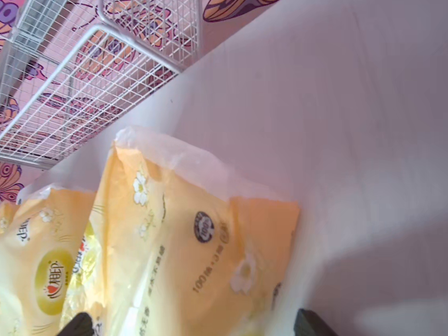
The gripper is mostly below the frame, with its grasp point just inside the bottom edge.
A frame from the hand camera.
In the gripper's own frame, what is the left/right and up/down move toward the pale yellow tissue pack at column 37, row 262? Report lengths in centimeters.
10.7 centimeters left, then 4.2 centimeters down
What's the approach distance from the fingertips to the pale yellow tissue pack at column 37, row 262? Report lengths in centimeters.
7.4 centimeters
